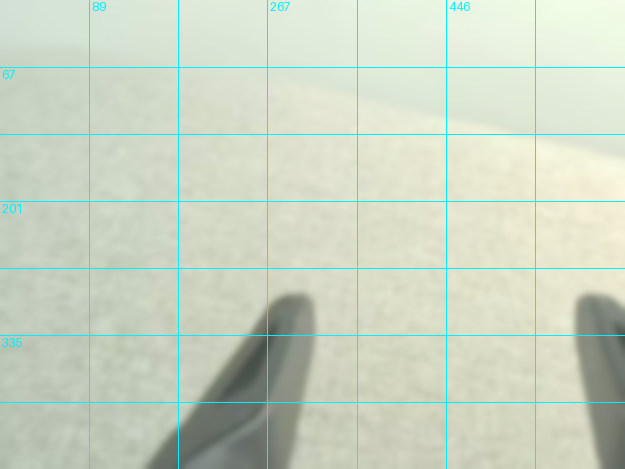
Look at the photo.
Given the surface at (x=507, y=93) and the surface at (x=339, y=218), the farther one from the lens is the surface at (x=507, y=93).
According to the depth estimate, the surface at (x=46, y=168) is 0.34m from the camera.
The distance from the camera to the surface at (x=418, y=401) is 0.23m.
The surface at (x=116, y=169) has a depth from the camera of 0.34m.
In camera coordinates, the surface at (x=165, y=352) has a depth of 0.24m.
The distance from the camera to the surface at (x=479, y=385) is 0.24m.
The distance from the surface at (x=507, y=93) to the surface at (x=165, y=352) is 0.58m.
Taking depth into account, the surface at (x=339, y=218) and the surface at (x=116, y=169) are 0.11m apart.
